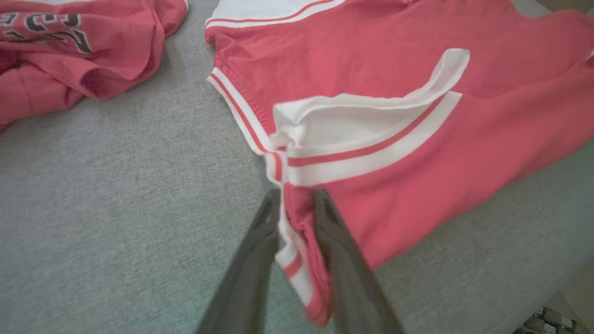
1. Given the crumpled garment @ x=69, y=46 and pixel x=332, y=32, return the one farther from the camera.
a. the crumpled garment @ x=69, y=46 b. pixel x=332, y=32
b.
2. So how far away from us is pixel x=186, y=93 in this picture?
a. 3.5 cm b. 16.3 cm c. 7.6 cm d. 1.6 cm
b.
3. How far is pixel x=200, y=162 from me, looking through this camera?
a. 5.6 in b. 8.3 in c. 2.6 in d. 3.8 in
a.
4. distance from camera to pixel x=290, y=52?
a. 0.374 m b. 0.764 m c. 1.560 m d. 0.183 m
d.
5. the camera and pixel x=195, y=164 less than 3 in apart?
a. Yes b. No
b.
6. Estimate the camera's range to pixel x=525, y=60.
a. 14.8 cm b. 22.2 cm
b.
